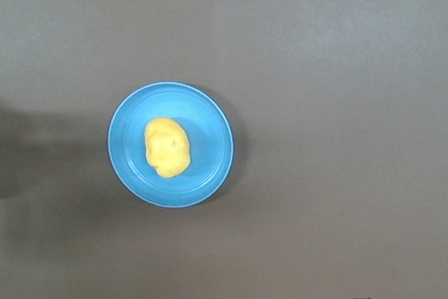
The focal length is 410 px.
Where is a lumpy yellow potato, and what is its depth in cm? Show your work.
Position in the image: (167, 143)
Edge pixels: (164, 118), (170, 176)
Apparent size = √((170 - 164)² + (176 - 118)²) = 58 px
Actual size ≈ 8.8 cm
Depth = focal length · actual size / apparent size = 410 · 8.8 / 58 = 62.2 cm
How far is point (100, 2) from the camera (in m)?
0.616
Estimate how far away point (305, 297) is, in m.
0.687
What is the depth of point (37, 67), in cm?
64.4
